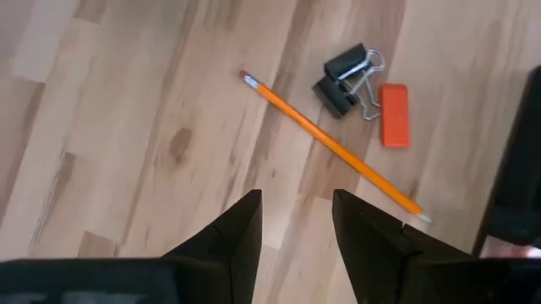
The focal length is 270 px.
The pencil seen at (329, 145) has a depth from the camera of 21.9 centimeters.
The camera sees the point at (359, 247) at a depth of 8.1 centimeters.
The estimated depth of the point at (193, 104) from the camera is 24.4 centimeters.
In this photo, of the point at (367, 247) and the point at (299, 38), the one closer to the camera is the point at (367, 247).
